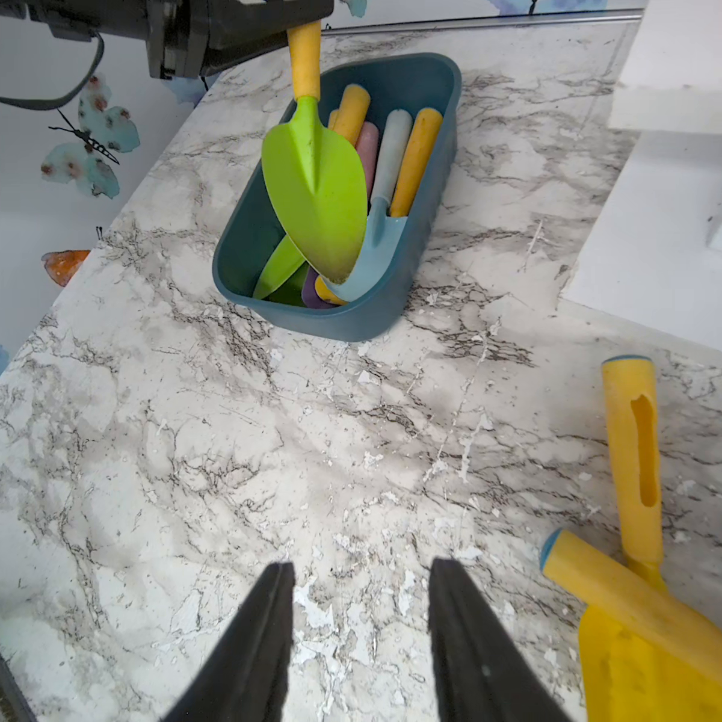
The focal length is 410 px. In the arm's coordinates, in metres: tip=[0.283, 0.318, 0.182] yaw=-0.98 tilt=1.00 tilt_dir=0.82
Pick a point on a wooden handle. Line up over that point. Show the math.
Wooden handle: pixel (301, 36)
Going straight down, the gripper lands at: (449, 594)
Error right in the image ≈ -0.028 m
Error up in the image ≈ 0.242 m
Image right, in the arm's axes = (cos(yaw), sin(yaw)) = (cos(-0.98), sin(-0.98)) = (0.557, -0.830)
Image up, in the arm's axes = (-sin(yaw), cos(yaw)) = (0.830, 0.557)
Move = error right · image right + error up · image up = -0.028 · (0.557, -0.830) + 0.242 · (0.830, 0.557) = (0.185, 0.158) m
Target = tip + move = (0.283, 0.318) + (0.185, 0.158) = (0.468, 0.476) m
Length of the move = √(0.185² + 0.158²) = 0.243 m
Already lined up (within 0.02 m)? 0.243 ≥ 0.02, so no
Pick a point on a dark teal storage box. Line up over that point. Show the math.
Dark teal storage box: pixel (405, 81)
Going straight down, the gripper lands at: (449, 594)
Error right in the image ≈ 0.010 m (measured in the arm's xy plane; from this camera angle, the point appears left of the landing spot)
Error up in the image ≈ 0.376 m
Image right, in the arm's axes = (cos(yaw), sin(yaw)) = (cos(-0.98), sin(-0.98)) = (0.557, -0.830)
Image up, in the arm's axes = (-sin(yaw), cos(yaw)) = (0.830, 0.557)
Move = error right · image right + error up · image up = 0.010 · (0.557, -0.830) + 0.376 · (0.830, 0.557) = (0.318, 0.201) m
Target = tip + move = (0.283, 0.318) + (0.318, 0.201) = (0.601, 0.519) m
Length of the move = √(0.318² + 0.201²) = 0.376 m
Already lined up (within 0.02 m)? 0.376 ≥ 0.02, so no
